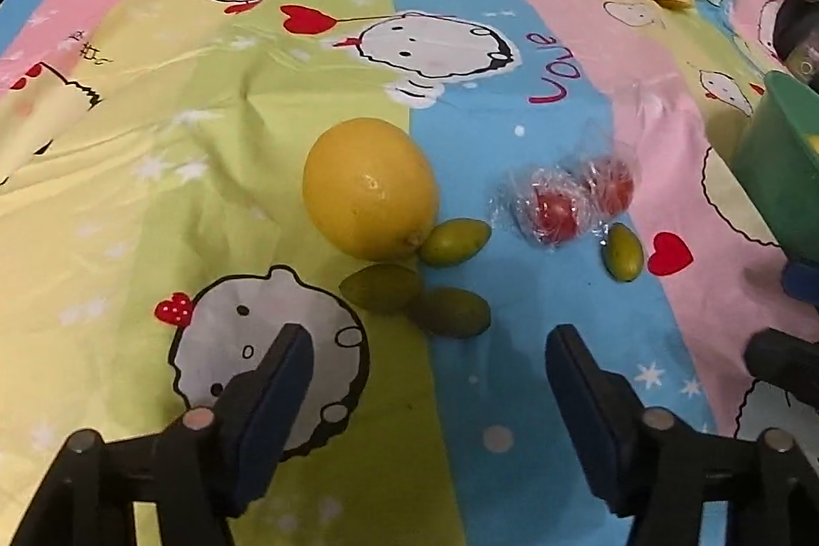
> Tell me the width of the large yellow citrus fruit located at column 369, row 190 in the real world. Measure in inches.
It's about 2.2 in across.
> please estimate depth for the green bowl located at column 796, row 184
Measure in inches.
Somewhere near 6.9 in.
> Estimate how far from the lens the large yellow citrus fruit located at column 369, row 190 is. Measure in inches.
It's 6.1 in away.
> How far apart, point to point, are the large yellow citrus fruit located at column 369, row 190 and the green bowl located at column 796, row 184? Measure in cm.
~21.8 cm
